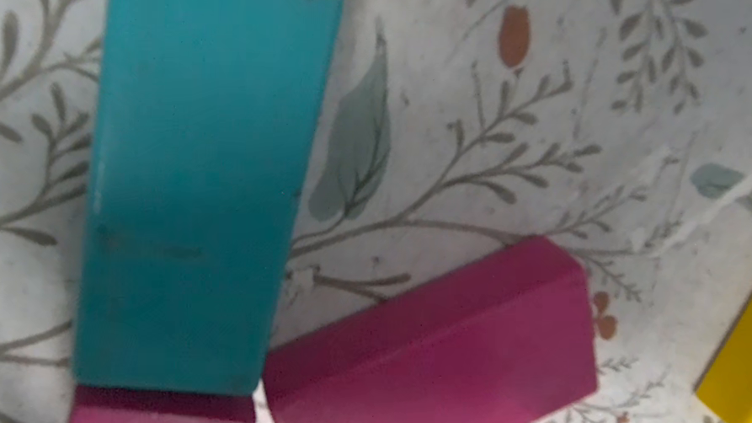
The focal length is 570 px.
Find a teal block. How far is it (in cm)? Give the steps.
Position in the image: (221, 24)
Edges: (93, 154), (304, 178)
Size in pixels = sqrt((304 - 93)**2 + (178 - 154)**2) = 212 px
True size ~ 2.8 cm
Depth = focal length * true size / size in pixels = 570 * 2.8 / 212 = 7.5 cm
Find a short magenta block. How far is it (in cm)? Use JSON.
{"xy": [395, 389], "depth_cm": 9.9}
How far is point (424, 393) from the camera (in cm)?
10.1
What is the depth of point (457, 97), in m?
0.098
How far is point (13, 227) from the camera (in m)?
0.088
